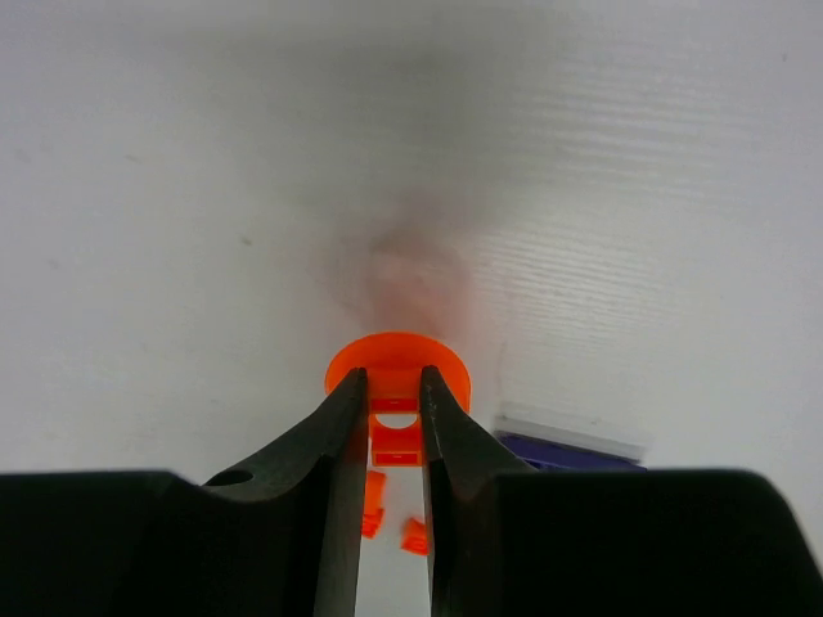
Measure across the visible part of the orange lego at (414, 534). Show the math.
Real size: about 1.8 cm
Edges: (414, 518), (414, 553)
Apparent size = 553 - 518 = 35 px
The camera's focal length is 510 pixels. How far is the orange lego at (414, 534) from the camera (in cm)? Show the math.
Distance from the camera = focal length * real size / apparent size = 510 * 1.8 / 35 = 26.2 cm
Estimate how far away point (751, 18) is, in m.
0.13
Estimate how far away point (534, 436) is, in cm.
21.6
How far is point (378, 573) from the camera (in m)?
0.29
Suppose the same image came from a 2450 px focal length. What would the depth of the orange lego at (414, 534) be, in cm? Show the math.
Distance from the camera = focal length * real size / apparent size = 2450 * 1.8 / 35 = 126.0 cm
